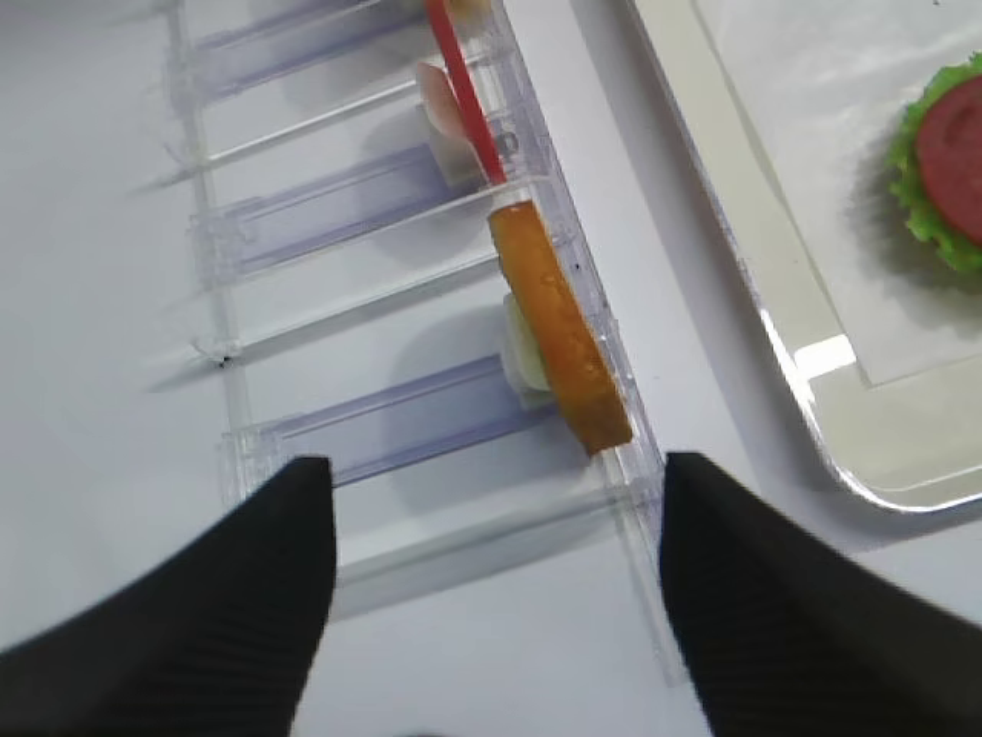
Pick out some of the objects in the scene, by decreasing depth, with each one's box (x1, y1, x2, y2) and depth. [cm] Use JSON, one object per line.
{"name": "clear acrylic rack", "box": [166, 0, 661, 562], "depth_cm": 35.5}
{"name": "white paper sheet", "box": [694, 0, 982, 384], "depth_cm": 33.7}
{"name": "red stick", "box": [427, 0, 506, 184], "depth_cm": 29.7}
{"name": "green lettuce leaf", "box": [888, 52, 982, 273], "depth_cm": 28.8}
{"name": "beige tray", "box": [629, 0, 982, 513], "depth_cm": 28.7}
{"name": "orange-brown rectangular block", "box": [489, 201, 632, 456], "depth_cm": 23.3}

